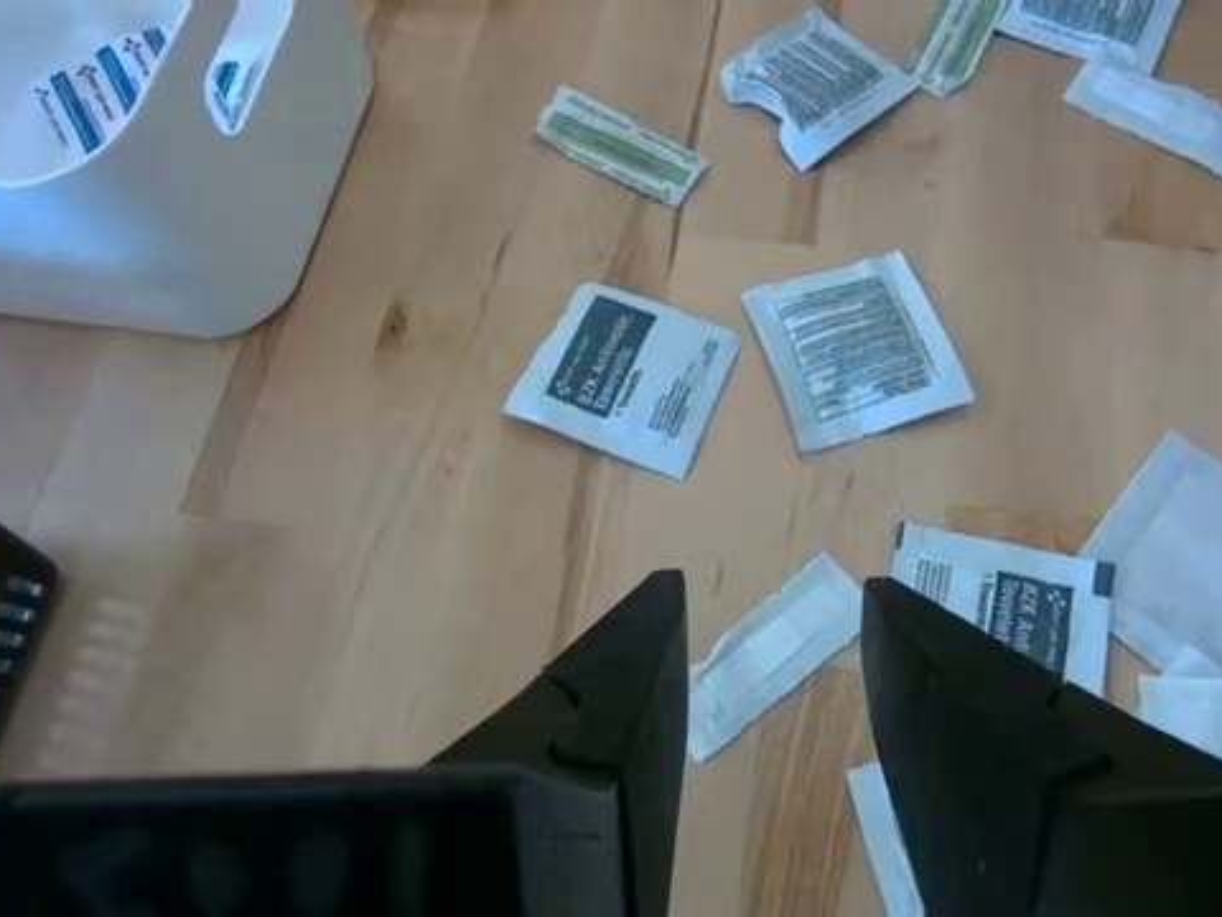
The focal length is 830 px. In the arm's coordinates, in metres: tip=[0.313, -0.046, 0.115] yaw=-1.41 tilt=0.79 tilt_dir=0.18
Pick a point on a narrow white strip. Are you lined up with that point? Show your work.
Narrow white strip: at (767, 653)
Spot straight below the gripper: (757, 726)
Error right in the image ≈ 0.003 m
Error up in the image ≈ 0.018 m
Image right, in the arm's axes = (cos(yaw), sin(yaw)) = (cos(-1.41), sin(-1.41)) = (0.160, -0.987)
Image up, in the arm's axes = (-sin(yaw), cos(yaw)) = (0.987, 0.160)
Move = error right × image right + error up × image up = 0.003 × (0.160, -0.987) + 0.018 × (0.987, 0.160) = (0.018, 0.000) m
Goal = tip + move = (0.313, -0.046) + (0.018, 0.000) = (0.331, -0.046) m
Length of the move = √(0.018² + 0.000²) = 0.018 m
Lined up (within 0.02 m)? 0.018 < 0.02, so yes
